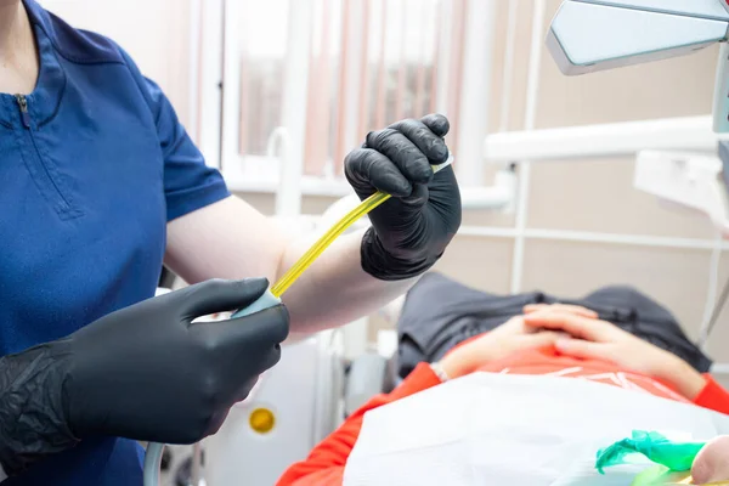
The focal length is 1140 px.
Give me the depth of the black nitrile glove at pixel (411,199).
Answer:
1.21 m
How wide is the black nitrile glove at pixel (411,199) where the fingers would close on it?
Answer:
0.11 m
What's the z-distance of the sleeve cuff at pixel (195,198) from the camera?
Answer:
1.43 m
